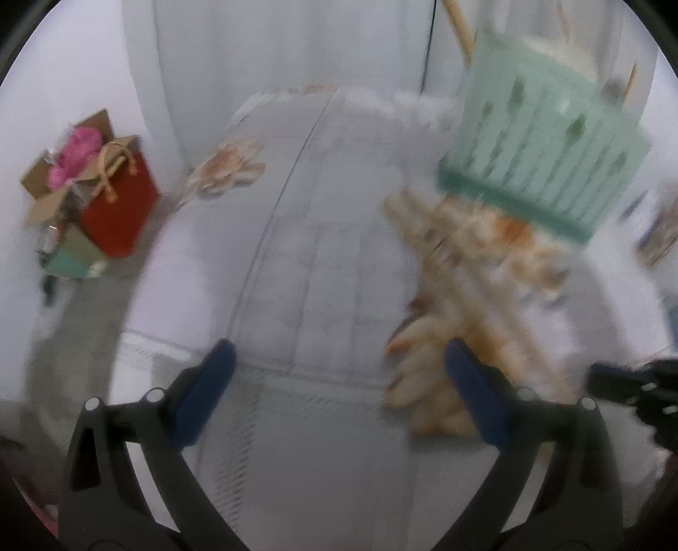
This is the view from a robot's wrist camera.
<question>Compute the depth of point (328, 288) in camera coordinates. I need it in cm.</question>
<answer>14.3</answer>
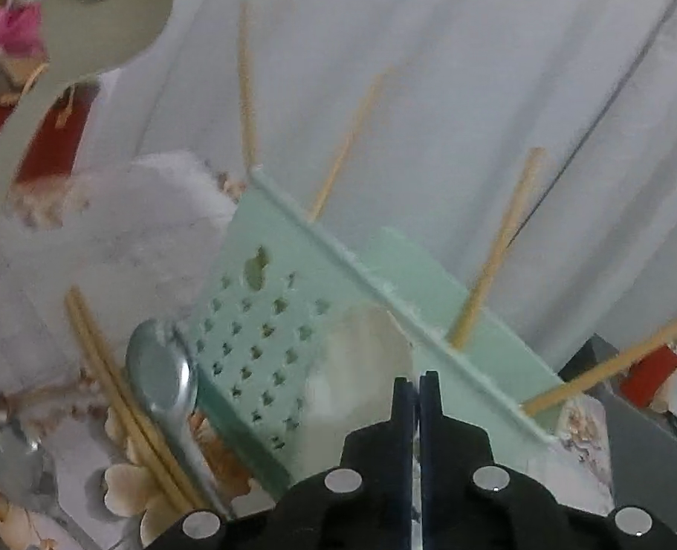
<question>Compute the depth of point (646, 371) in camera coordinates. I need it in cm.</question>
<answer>82.7</answer>
